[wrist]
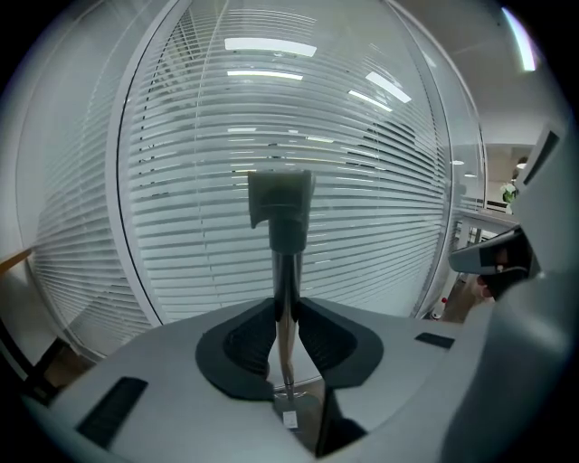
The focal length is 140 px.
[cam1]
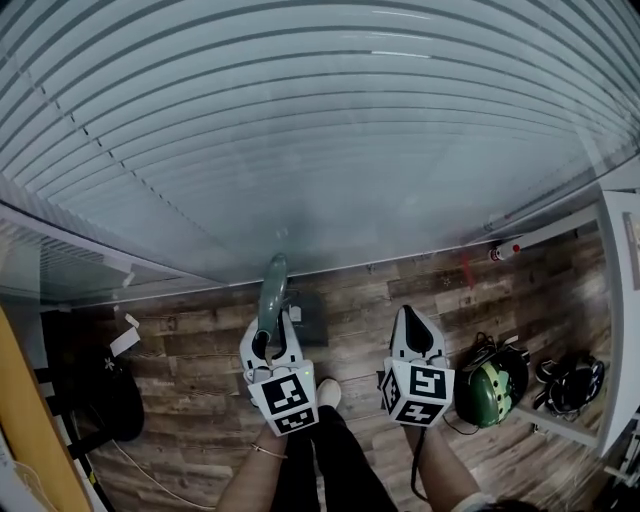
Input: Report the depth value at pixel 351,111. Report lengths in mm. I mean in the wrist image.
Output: 231 millimeters
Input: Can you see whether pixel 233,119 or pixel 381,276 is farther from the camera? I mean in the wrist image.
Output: pixel 381,276
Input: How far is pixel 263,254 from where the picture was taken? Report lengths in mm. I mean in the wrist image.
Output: 285 millimeters
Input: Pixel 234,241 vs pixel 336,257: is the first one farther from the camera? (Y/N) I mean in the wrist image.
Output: N
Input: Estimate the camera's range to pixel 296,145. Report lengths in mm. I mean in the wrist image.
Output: 237 millimeters
